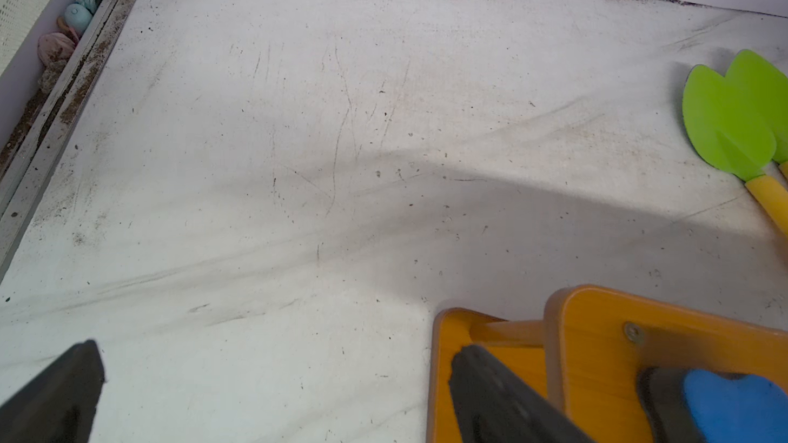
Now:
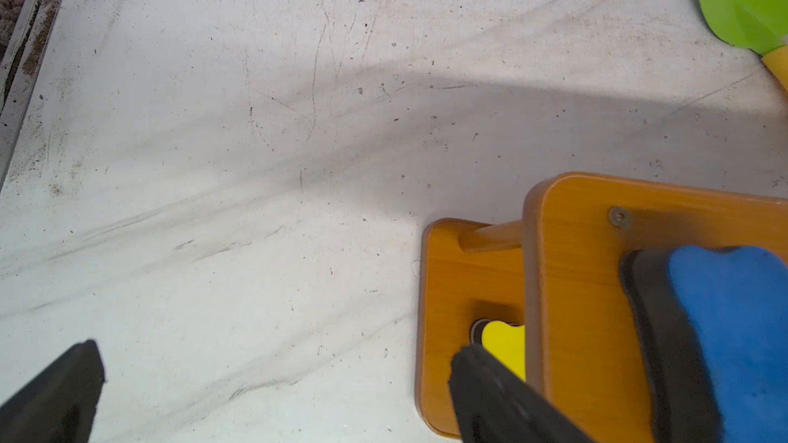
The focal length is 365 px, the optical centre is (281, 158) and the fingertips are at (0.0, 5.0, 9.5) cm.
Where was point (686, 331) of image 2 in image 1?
out of view
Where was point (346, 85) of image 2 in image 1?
[365, 167]
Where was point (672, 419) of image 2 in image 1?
out of view
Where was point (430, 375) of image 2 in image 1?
out of view
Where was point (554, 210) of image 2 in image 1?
[573, 319]
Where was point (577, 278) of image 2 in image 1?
[597, 389]
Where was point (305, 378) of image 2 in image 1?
out of view
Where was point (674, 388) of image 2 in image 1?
out of view
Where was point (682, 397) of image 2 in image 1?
out of view
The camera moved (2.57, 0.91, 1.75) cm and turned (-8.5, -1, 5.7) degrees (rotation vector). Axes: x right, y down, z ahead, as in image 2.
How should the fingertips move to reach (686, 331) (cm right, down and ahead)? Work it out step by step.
In image 1: out of view, so can't triangulate
Depth by eye: about 11.6 cm
Right of the camera: about 12.9 cm
Down from the camera: about 5.2 cm
From the fingertips = (right, down, depth) - fingertips = (12.9, 5.2, 11.6) - (0.0, 5.0, 9.5) = (12.9, 0.2, 2.1) cm
If I closed now, would that point be between the fingertips? no
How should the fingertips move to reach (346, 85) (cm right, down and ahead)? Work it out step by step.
In image 1: (365, 167)
Lens distortion: small
With the camera's turn undone = (365, 167) rotated by (8.5, 1, -5.7) degrees = (370, 104)
Disparity in x = 370 - 346 = 24 px
Pixels from centre = 370 - 281 = 89 px
Depth = (focal length * move right - pixels from centre * move ahead) / disparity = (365 * 2.57 - 89 * 1.75) / 24 = (938.05 - 155.75) / 24 = 782.3 / 24 = 32.6 cm
Right of the camera: about 5.8 cm
Down from the camera: about -6.1 cm
From the fingertips = (right, down, depth) - fingertips = (5.8, -6.1, 32.6) - (0.0, 5.0, 9.5) = (5.8, -11.1, 23.1) cm
If I closed now, would that point be between the fingertips? no
